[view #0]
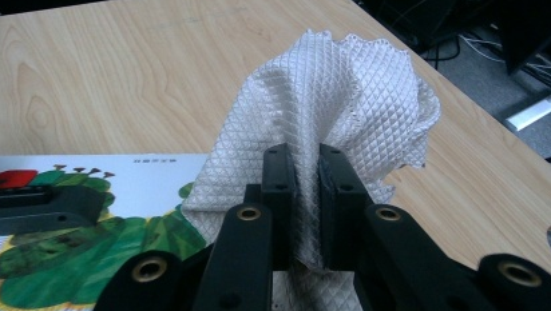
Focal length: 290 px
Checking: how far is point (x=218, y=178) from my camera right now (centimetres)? Its depth is about 10.1 cm.
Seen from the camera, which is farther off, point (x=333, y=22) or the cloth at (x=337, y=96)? Point (x=333, y=22) lies farther out.
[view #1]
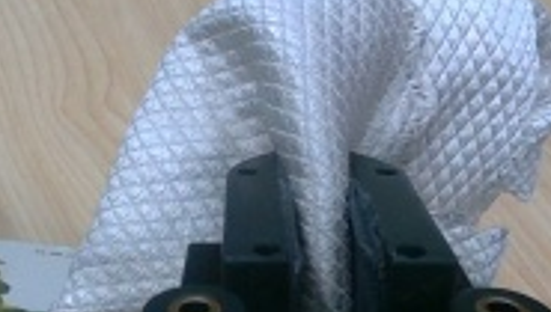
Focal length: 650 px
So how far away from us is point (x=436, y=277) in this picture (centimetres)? It's roughly 7.4 cm from the lens.
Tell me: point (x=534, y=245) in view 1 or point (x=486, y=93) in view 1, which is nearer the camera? The nearer one is point (x=486, y=93) in view 1.
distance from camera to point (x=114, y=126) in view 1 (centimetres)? Maybe 36.7 cm.
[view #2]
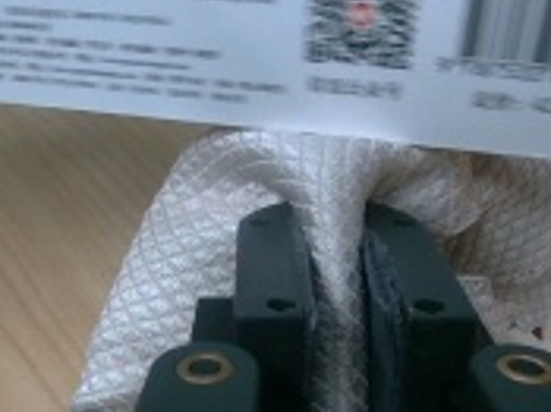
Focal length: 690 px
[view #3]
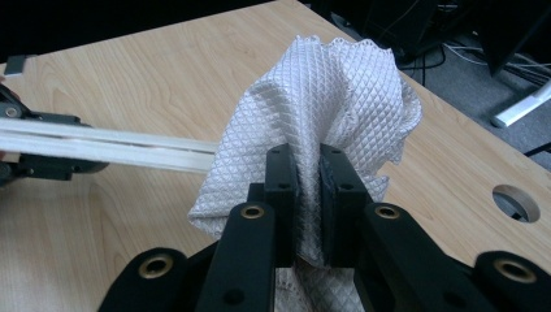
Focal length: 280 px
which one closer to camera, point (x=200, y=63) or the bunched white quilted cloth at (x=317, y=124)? The bunched white quilted cloth at (x=317, y=124) is closer to the camera.
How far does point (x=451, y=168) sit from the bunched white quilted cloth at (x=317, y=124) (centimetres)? About 31.9 cm, straight-line.
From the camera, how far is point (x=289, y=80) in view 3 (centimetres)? Close to 10.0 cm.
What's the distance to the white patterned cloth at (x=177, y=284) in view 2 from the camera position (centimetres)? Estimated at 10.3 cm.
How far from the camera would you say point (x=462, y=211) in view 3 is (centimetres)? 31.1 cm.
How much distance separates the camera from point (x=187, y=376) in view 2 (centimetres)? Approximately 6.9 cm.
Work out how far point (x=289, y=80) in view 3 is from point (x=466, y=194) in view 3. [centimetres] approx 32.1 cm
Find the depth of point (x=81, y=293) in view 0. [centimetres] Around 9.9 cm.
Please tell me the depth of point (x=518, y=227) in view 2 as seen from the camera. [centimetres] I'd estimate 11.5 cm.
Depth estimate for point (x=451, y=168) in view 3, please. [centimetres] The depth is 34.8 cm.
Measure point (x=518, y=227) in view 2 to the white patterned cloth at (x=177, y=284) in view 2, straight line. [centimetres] Estimated: 5.7 cm.
